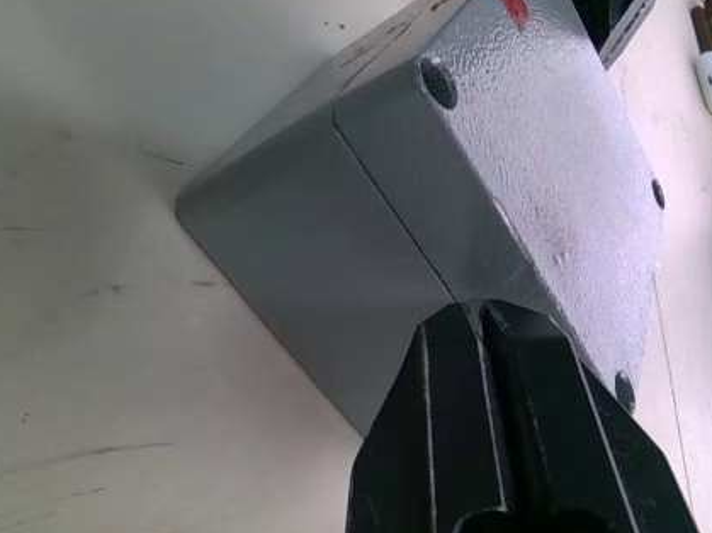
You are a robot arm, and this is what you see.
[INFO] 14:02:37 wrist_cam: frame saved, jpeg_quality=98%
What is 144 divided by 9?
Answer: 144 divided by 9 is 16.
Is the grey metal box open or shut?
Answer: The grey box looks shut, with its lid in place.
Distance of the lid at pixel (534, 155) relative to pixel (264, 304), in inches?
Answer: 2.2 inches
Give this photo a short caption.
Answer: Black gripper beside a grey metal box
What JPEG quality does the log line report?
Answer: The log line reports a JPEG quality of 98%.
please estimate depth for pixel (452, 245)
In inches, please.
Answer: 3.9 inches
please estimate depth for the point at pixel (281, 223)
In inches, please.
Answer: 4.3 inches
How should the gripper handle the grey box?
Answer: Grip its sides firmly and squarely.
What's the depth of the lid at pixel (534, 155) in this frame, in inches?
Answer: 4.4 inches
